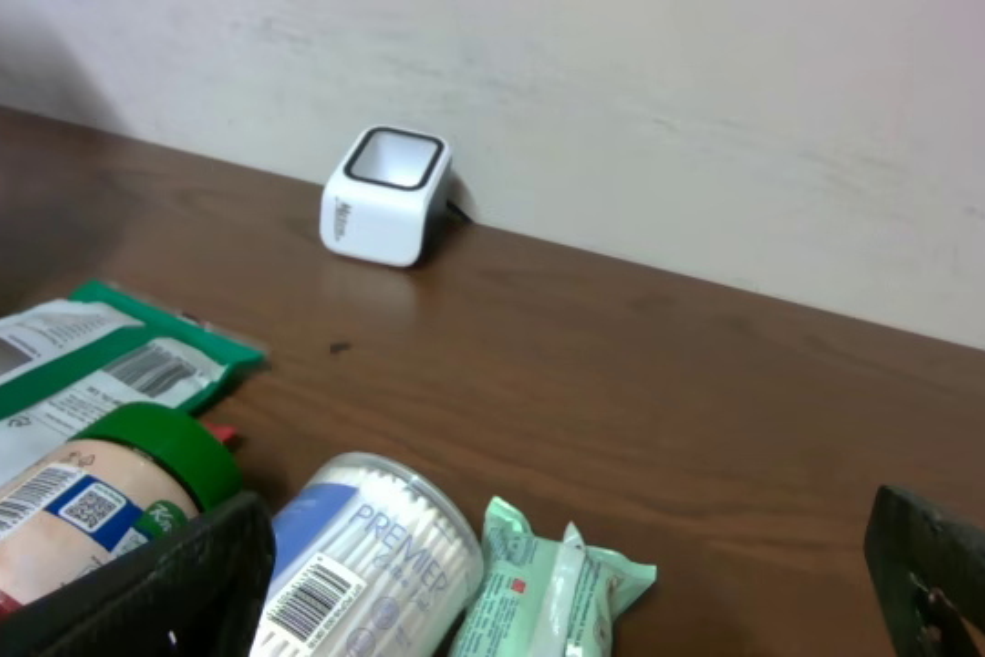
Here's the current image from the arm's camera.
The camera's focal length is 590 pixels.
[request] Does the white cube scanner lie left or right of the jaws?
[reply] Left
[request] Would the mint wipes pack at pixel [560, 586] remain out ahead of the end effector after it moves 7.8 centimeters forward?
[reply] Yes
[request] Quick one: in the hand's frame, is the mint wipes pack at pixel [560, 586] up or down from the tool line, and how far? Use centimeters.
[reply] Down: 12.5 centimeters
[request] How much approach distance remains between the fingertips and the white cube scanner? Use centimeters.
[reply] 42.4 centimeters
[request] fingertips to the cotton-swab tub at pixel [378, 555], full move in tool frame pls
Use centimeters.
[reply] Left: 5.9 centimeters, then down: 7.8 centimeters, then forward: 7.2 centimeters
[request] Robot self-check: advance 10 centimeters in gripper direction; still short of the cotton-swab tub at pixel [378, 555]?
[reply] No
